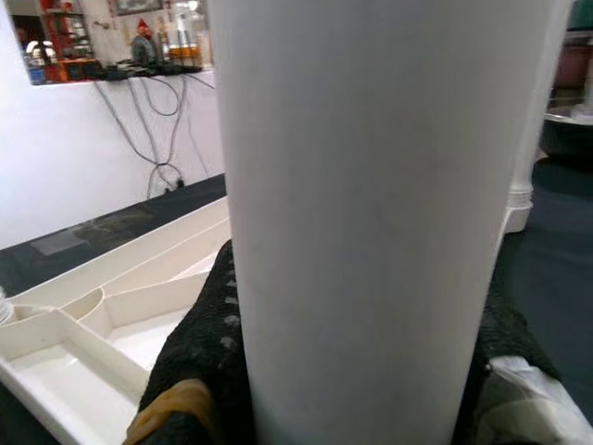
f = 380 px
What depth does the camera see point [14, 298] at in cm?
Point [14, 298] has a depth from the camera of 26.4 cm.
Need to know the nearer one: point [95, 335] or the leg near [370, 212].
For point [95, 335] versus the leg near [370, 212], closer to the camera is the leg near [370, 212].
between point [151, 295] and point [305, 228] which is further from camera
When point [151, 295] and point [305, 228] are compared by camera distance, the farther is point [151, 295].
